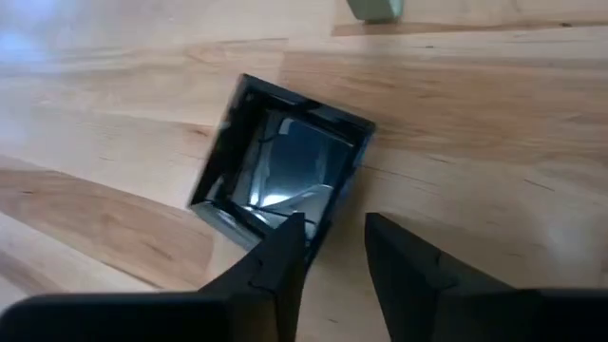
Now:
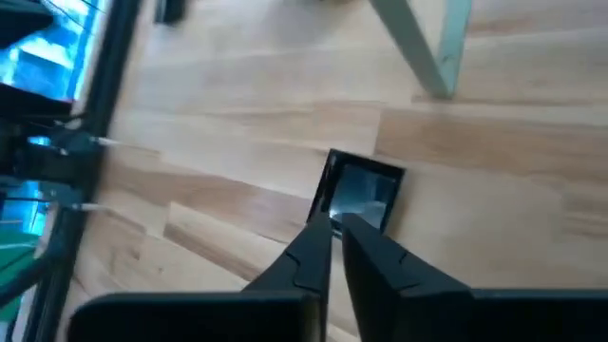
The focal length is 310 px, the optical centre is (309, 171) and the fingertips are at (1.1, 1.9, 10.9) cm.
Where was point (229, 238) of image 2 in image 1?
[64, 267]
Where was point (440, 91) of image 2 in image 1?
[380, 13]
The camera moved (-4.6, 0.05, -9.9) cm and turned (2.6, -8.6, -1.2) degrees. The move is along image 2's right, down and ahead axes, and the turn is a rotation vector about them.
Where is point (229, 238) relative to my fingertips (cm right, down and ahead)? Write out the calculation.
Match in image 1: (64, 267)
Lens distortion: small
Corrected for the turn = (64, 267) rotated by (-2.6, 8.6, 1.2) degrees = (127, 268)
Disparity in x = 127 - 229 = -102 px
Pixels from centre = 127 - 309 = -182 px
Depth = (focal length * move right - pixels from centre * move ahead) / disparity = (310 * (-4.6) - (-182) * (-9.9)) / (-102) = (-1426 - 1801.8) / (-102) = -3227.8 / (-102) = 31.6 cm
Right of the camera = (x - centre x) * depth / focal length = (229 - 309) * 31.6 / 310 = -8.2 cm
Down from the camera = (y - centre y) * depth / focal length = (238 - 171) * 31.6 / 310 = 6.8 cm
From the fingertips = (right, down, depth) - fingertips = (-8.2, 6.8, 31.6) - (1.1, 1.9, 10.9) = (-9.3, 4.9, 20.7) cm
Between the fingers? no
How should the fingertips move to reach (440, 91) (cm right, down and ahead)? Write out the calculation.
Match in image 1: (380, 13)
Lens distortion: small
Corrected for the turn = (380, 13) rotated by (-2.6, 8.6, 1.2) degrees = (432, 25)
Disparity in y = 25 - 91 = -66 px
Pixels from centre = 25 - 171 = -146 px
Depth = (focal length * move down - pixels from centre * move ahead) / disparity = (310 * 0.05 - (-146) * (-9.9)) / (-66) = (15.5 - 1445.4) / (-66) = -1429.9 / (-66) = 21.7 cm
Right of the camera = (x - centre x) * depth / focal length = (440 - 309) * 21.7 / 310 = 9.2 cm
Down from the camera = (y - centre y) * depth / focal length = (91 - 171) * 21.7 / 310 = -5.6 cm
From the fingertips = (right, down, depth) - fingertips = (9.2, -5.6, 21.7) - (1.1, 1.9, 10.9) = (8.1, -7.5, 10.8) cm
Between the fingers? no
